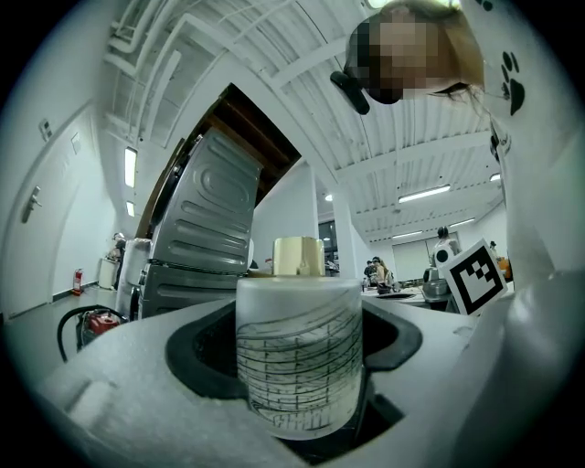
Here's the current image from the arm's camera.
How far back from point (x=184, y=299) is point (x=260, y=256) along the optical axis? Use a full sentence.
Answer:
The extra depth of point (x=260, y=256) over point (x=184, y=299) is 1.34m.
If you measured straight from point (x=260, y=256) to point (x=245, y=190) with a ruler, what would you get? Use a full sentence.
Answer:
Point (x=260, y=256) and point (x=245, y=190) sit about 1.13m from each other.
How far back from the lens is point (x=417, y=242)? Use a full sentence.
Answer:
Point (x=417, y=242) appears at a camera distance of 4.38m.
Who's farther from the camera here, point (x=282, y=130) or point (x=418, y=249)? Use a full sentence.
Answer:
In this photo, of point (x=282, y=130) and point (x=418, y=249), the more distant one is point (x=418, y=249).
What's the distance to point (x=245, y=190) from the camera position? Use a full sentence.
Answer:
Measured from the camera, point (x=245, y=190) is 0.83m away.
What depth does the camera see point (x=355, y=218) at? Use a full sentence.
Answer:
The picture puts point (x=355, y=218) at a depth of 3.68m.
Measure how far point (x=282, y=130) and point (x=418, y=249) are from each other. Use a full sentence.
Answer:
From point (x=282, y=130) to point (x=418, y=249) it is 6.11m.
